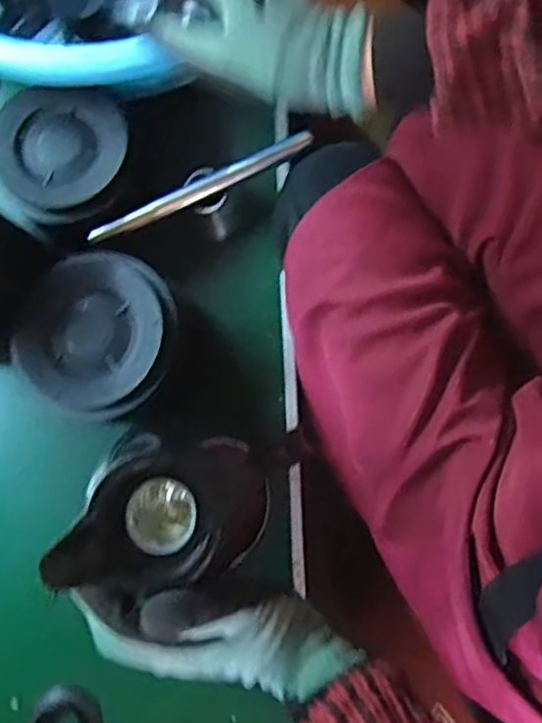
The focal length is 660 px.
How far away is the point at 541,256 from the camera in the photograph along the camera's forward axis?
0.503m

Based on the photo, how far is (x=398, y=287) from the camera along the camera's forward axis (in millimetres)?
508

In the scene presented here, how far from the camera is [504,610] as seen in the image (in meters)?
0.439

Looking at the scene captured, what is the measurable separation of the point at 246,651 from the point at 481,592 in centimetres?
16.1

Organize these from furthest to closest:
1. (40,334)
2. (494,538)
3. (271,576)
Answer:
1. (271,576)
2. (40,334)
3. (494,538)

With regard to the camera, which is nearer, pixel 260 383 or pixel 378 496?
pixel 378 496

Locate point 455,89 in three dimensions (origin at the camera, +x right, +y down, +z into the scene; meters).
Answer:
(0.099, -0.146, 0.339)

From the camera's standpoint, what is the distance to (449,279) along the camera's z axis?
51.9 cm

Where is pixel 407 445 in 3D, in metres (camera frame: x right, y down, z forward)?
(0.105, 0.063, 0.505)

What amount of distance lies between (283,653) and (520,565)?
6.32 inches

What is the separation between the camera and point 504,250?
20.16 inches

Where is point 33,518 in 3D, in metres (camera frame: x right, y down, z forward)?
(-0.198, 0.130, 0.582)

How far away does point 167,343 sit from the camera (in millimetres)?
496

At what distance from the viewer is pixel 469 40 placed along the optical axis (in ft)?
1.048

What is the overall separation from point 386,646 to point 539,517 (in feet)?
1.389

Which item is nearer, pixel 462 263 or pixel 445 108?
pixel 445 108

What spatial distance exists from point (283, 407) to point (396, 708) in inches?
10.32

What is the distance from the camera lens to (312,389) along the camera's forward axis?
566mm

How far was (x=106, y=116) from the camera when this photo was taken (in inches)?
20.44

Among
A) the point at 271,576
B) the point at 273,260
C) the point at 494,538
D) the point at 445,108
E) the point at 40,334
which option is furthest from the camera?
the point at 273,260

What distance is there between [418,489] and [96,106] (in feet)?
1.268

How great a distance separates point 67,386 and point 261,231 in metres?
0.225

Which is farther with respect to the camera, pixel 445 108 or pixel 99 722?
pixel 99 722
